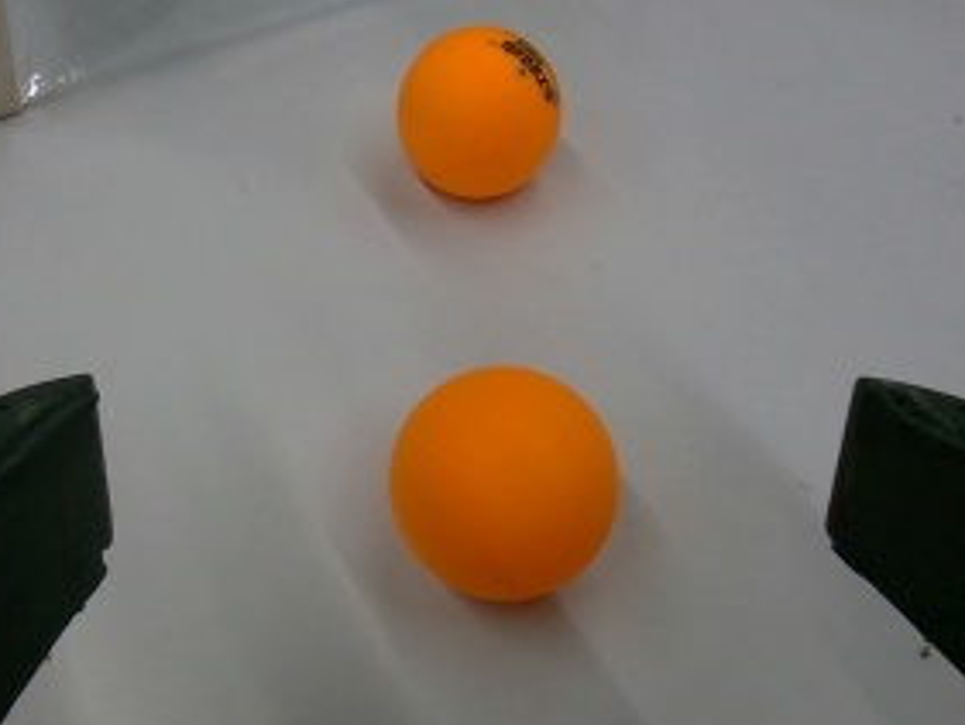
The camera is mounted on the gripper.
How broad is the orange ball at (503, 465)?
I'd put it at 3.6 cm.

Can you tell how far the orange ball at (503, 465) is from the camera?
The depth is 11.4 cm.

